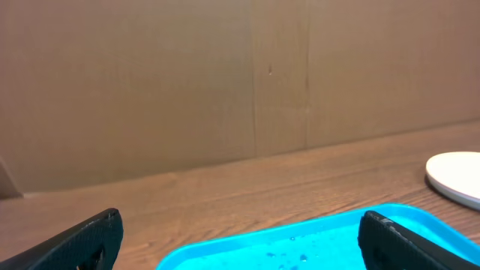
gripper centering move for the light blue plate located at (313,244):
10.7 cm to the right and 22.5 cm down.
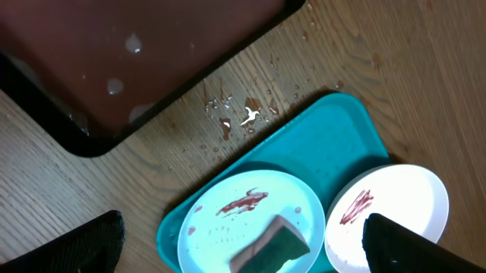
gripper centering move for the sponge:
4.7 cm to the right and 18.2 cm down.
